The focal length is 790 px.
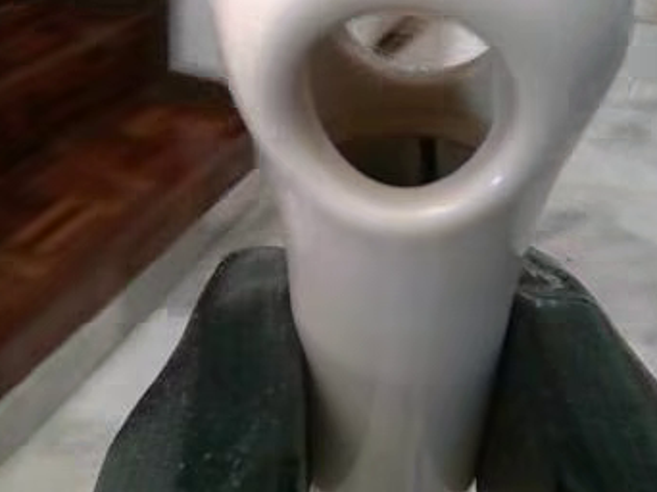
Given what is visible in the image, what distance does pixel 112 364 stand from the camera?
1.11m

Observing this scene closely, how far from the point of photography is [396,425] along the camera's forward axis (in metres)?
0.08

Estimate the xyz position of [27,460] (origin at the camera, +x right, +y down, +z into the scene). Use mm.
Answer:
(-372, 265, 972)

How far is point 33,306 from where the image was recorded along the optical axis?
3.122ft

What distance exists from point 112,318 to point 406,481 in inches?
42.20

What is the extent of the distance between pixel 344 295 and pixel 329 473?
0.03m

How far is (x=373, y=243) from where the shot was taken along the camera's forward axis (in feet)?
0.20

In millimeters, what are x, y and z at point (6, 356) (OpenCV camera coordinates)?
(-377, 129, 919)

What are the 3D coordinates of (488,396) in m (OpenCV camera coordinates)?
(0.016, 0.015, 0.080)

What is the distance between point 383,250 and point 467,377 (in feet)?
0.06

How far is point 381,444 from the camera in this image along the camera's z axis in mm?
78

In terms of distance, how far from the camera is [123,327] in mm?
1147

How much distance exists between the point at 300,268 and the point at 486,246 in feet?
0.05

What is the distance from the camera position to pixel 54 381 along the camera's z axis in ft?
3.33

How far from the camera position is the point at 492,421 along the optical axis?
0.267 ft

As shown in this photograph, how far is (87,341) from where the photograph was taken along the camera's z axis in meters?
1.06
